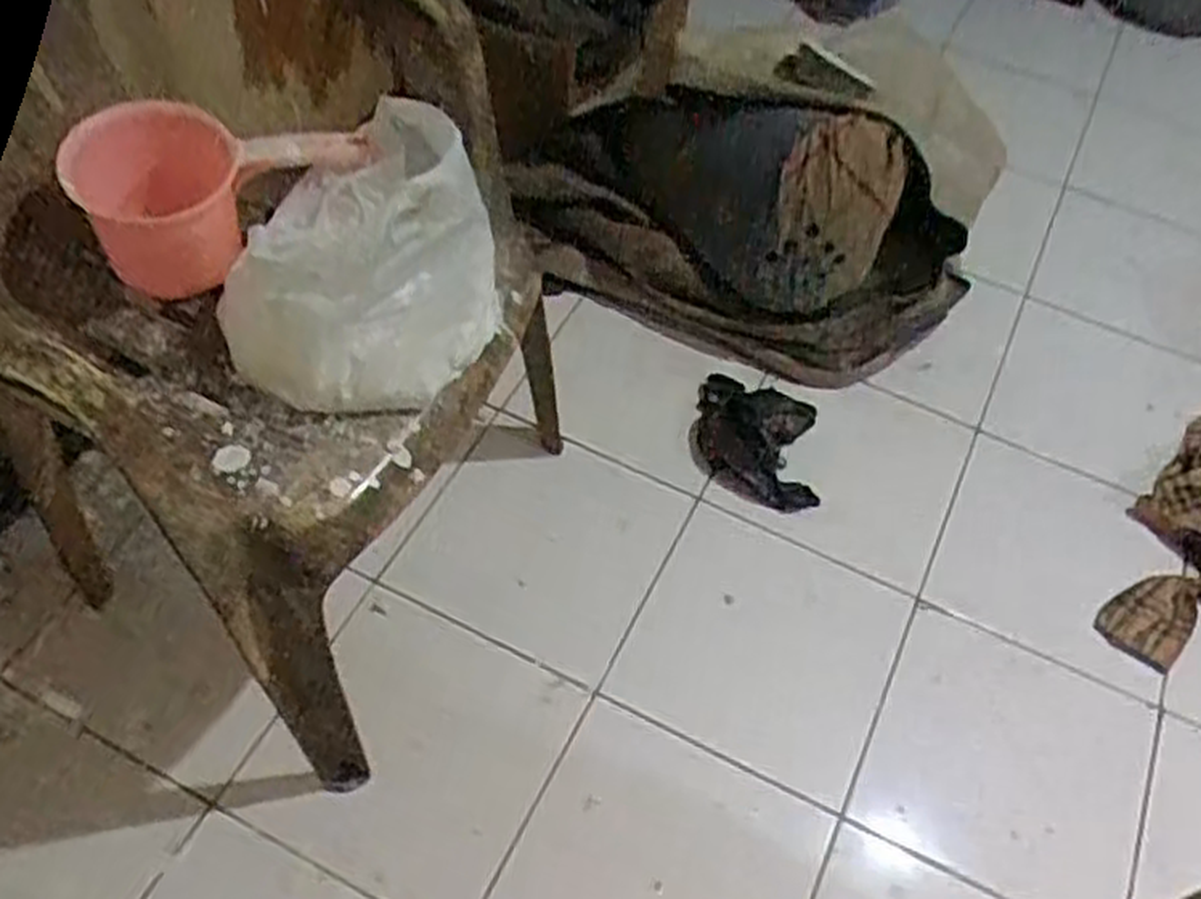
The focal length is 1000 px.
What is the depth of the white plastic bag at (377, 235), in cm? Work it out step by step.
Edges: (385, 96), (385, 412)
True span ≈ 26.8 cm
Span in the image = 412 − 96 = 316 px
Distance from the camera = focal length × true span / span in the image = 1000 × 26.8 / 316 = 84.8 cm
